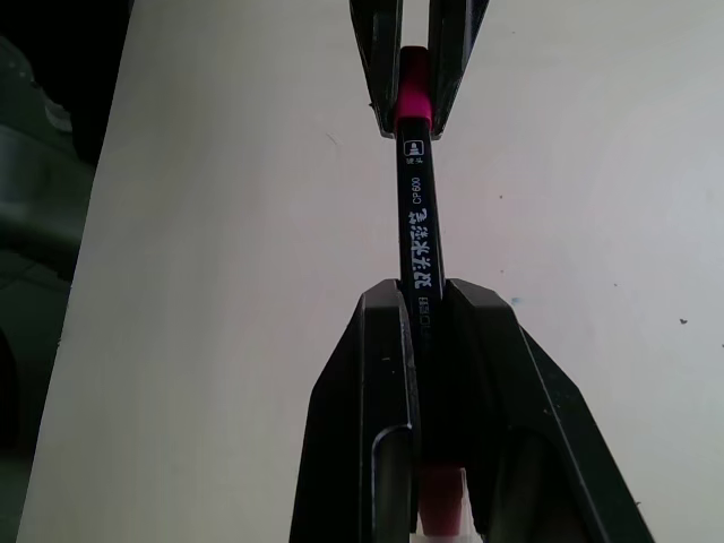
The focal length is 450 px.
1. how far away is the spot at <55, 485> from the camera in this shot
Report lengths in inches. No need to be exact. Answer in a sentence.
The spot at <55, 485> has a depth from the camera of 6 in.
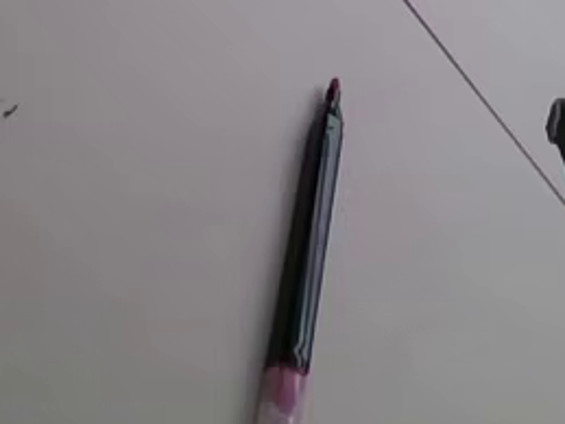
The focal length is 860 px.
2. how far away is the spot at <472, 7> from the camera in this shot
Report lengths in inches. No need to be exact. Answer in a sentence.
The spot at <472, 7> has a depth from the camera of 15 in.
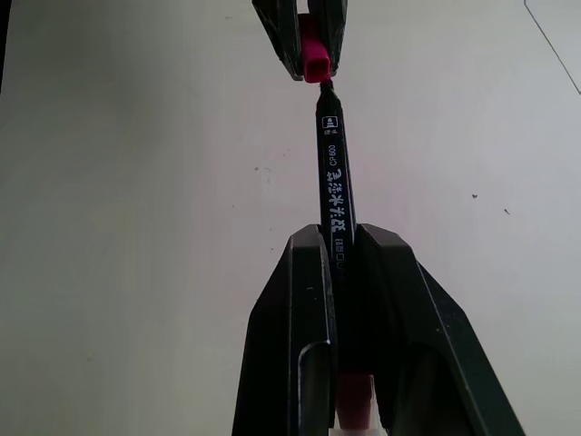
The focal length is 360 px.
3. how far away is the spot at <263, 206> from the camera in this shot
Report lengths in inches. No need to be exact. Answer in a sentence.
The spot at <263, 206> has a depth from the camera of 8 in.
